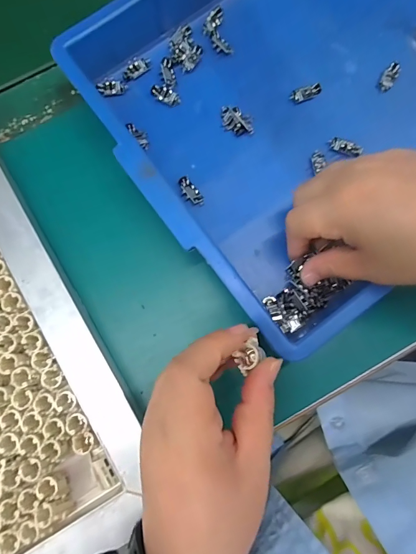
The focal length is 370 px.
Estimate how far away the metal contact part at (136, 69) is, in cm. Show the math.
Endpoints: (123, 79), (150, 61)
Actual span ≈ 2.7 cm
Span in the image = √((150 - 123)² + (79 - 61)²) = 32 px
Distance from the camera = focal length × actual span / span in the image = 370 × 2.7 / 32 = 31.2 cm
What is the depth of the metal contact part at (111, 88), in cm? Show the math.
Endpoints: (96, 89), (126, 86)
Actual span ≈ 2.5 cm
Span in the image = √((126 - 96)² + (89 - 86)²) = 30 px
Distance from the camera = focal length × actual span / span in the image = 370 × 2.5 / 30 = 30.8 cm
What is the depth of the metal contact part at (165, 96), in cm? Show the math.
Endpoints: (150, 89), (180, 102)
Actual span ≈ 2.7 cm
Span in the image = √((180 - 150)² + (102 - 89)²) = 33 px
Distance from the camera = focal length × actual span / span in the image = 370 × 2.7 / 33 = 30.3 cm
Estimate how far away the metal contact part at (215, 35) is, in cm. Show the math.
Endpoints: (216, 7), (227, 55)
Actual span ≈ 4.2 cm
Span in the image = √((227 - 216)² + (55 - 7)²) = 49 px
Distance from the camera = focal length × actual span / span in the image = 370 × 4.2 / 49 = 31.7 cm
